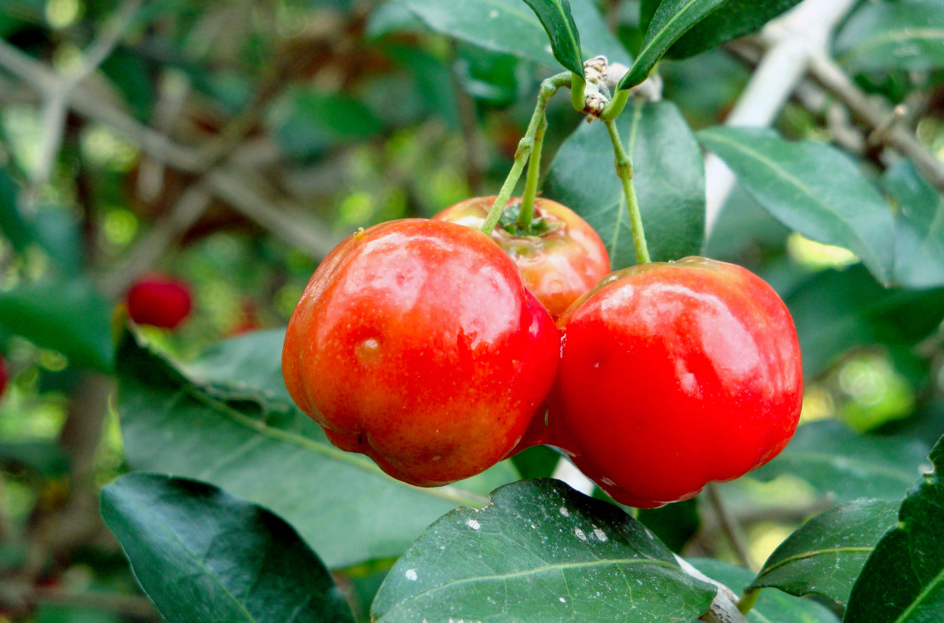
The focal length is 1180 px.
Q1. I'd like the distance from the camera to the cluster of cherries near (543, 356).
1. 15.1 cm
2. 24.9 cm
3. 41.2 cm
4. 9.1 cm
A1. 4.

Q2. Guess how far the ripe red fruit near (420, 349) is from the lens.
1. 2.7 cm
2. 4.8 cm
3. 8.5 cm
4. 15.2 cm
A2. 3.

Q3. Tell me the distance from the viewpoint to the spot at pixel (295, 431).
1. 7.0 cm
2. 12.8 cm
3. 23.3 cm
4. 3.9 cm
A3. 2.

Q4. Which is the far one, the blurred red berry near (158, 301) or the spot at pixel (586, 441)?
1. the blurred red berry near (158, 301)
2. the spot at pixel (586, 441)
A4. 1.

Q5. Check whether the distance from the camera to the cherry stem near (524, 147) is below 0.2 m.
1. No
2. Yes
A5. 2.

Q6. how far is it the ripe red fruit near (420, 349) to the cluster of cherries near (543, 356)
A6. 1.1 cm

